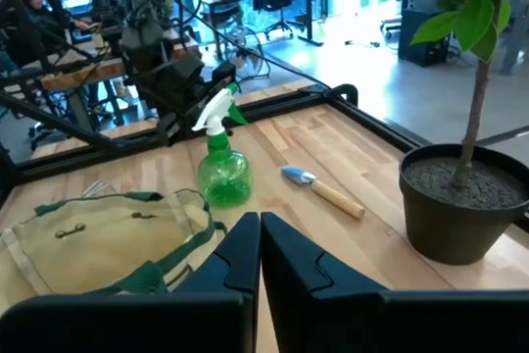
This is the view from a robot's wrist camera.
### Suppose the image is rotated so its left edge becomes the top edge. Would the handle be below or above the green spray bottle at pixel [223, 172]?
below

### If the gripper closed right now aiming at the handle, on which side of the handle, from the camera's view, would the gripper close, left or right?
left

